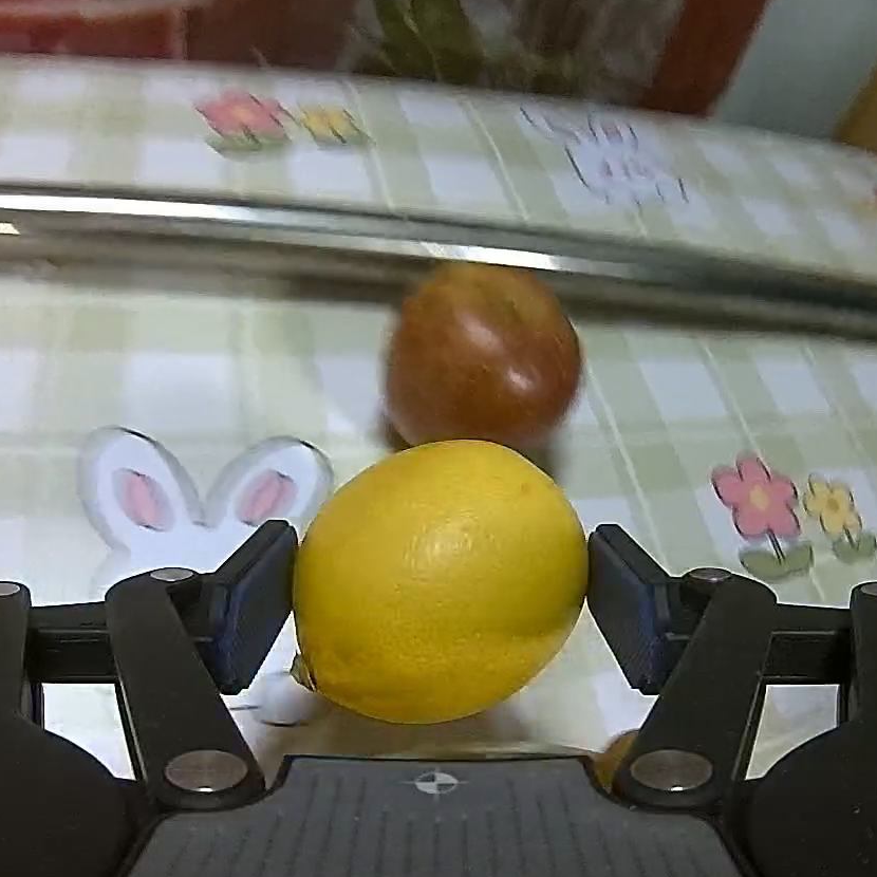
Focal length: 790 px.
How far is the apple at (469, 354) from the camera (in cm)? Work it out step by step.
Real span ≈ 5.8 cm
Edge pixels: (387, 352), (582, 358)
Span in the image = √((582 - 387)² + (358 - 352)²) = 195 px
Distance from the camera = focal length · real span / span in the image = 790 · 5.8 / 195 = 23.5 cm
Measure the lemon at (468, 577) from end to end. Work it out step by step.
Real span ≈ 5.2 cm
Edge pixels: (294, 601), (587, 561)
Span in the image = √((587 - 294)² + (601 - 561)²) = 296 px
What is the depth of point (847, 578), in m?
0.268
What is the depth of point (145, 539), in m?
0.205
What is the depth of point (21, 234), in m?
0.242
